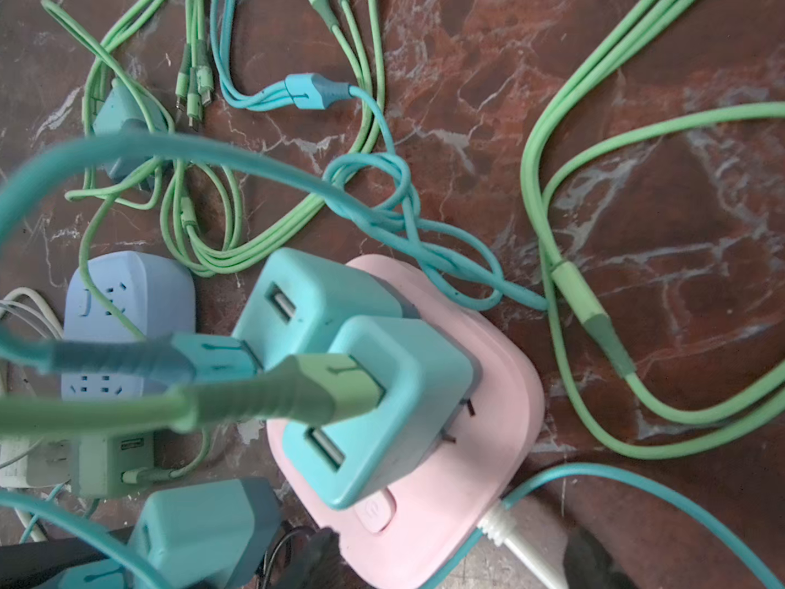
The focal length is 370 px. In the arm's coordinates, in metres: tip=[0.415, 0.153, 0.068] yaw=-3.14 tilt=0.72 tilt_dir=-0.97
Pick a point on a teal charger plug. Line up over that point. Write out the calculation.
Teal charger plug: pixel (349, 457)
Going straight down, the gripper lands at: (482, 509)
Offset right in the picture ≈ -0.014 m
Offset up in the picture ≈ 0.022 m
Picture right, in the arm's axes = (cos(yaw), sin(yaw)) = (cos(-3.14), sin(-3.14)) = (-1.000, -0.002)
Picture up, in the arm's axes = (-sin(yaw), cos(yaw)) = (0.002, -1.000)
Move = offset right × picture right + offset up × picture up = -0.014 × (-1.000, -0.002) + 0.022 × (0.002, -1.000) = (0.014, -0.022) m
Target = tip + move = (0.415, 0.153) + (0.014, -0.022) = (0.429, 0.131) m
Length of the move = √(0.014² + (-0.022)²) = 0.026 m
Already lined up (within 0.02 m)? 0.026 ≥ 0.02, so no
